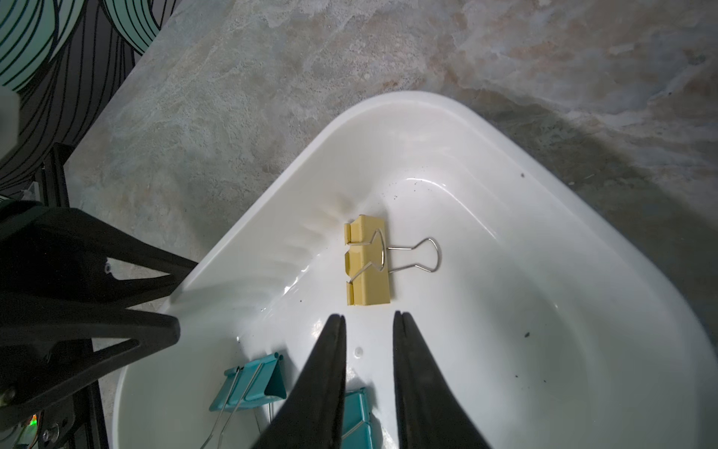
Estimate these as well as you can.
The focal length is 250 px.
Operator: How far does the spot at pixel (x=235, y=253) lie from the point of view of this shot? Answer in a sentence.
Robot: It's 5.7 inches away.
Operator: Where along the depth axis is the spot at pixel (x=104, y=57), counting from the camera? Tell me briefly.
Robot: Looks like 15.8 inches.
Operator: For the spot at pixel (x=277, y=367) and the spot at pixel (x=402, y=391), how much farther from the camera is the first? Tell me briefly.
Robot: 4.0 inches more distance.
Operator: Can you tell how far the spot at pixel (x=610, y=135) is from the camera? Answer in a sentence.
Robot: The camera is 5.2 inches from the spot at pixel (x=610, y=135).
Operator: depth from camera for the spot at pixel (x=487, y=130)
Tell me briefly.
Robot: About 3.7 inches.
Operator: If I drew a straight line from the spot at pixel (x=277, y=367) to the spot at pixel (x=487, y=130), how long would it be? Tell me briefly.
Robot: ~6.9 inches
Operator: Along the viewing direction, how far away is the spot at pixel (x=346, y=122)? Tell me briefly.
Robot: Close to 4.6 inches.
